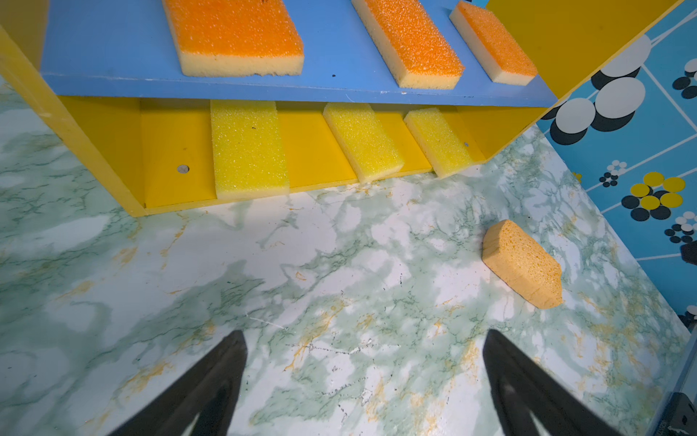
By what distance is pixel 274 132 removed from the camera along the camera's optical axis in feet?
0.92

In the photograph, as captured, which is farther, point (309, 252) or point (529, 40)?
point (529, 40)

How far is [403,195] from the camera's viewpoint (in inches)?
14.03

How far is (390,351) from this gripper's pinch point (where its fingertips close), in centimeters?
18.9

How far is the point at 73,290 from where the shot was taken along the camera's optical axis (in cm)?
18.8

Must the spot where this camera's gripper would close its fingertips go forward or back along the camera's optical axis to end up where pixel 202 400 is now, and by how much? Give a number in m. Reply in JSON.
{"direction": "back", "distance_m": 0.022}

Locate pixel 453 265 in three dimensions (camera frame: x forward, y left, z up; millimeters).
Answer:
(334, -128, -78)

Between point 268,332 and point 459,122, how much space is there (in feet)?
1.49

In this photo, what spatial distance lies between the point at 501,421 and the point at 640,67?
2.469ft

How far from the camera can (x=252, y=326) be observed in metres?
0.22

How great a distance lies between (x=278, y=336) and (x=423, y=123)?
1.124 feet

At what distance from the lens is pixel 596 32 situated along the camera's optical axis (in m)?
0.30

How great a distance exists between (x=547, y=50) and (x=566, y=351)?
15.75 inches

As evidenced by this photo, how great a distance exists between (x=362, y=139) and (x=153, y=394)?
305 mm

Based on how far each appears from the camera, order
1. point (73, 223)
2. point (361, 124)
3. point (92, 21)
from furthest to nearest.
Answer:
point (361, 124)
point (73, 223)
point (92, 21)

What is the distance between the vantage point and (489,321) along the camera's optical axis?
1.038ft

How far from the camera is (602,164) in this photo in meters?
0.58

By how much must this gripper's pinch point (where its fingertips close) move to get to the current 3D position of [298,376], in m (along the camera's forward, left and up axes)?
(0.122, 0.055, -0.093)

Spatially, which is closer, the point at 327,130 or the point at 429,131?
the point at 327,130

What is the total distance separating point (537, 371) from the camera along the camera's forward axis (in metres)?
0.07

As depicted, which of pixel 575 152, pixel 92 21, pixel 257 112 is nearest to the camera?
pixel 92 21

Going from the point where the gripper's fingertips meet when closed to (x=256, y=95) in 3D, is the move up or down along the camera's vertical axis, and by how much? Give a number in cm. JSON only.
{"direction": "up", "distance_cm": 11.9}

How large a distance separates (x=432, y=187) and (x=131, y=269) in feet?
1.20

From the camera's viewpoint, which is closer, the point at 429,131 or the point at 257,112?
the point at 257,112

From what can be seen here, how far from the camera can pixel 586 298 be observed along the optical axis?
40.5cm

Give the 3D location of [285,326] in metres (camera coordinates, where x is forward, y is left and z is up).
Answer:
(0.230, 0.071, -0.107)

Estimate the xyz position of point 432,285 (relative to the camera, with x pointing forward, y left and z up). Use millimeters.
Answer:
(309, -92, -96)
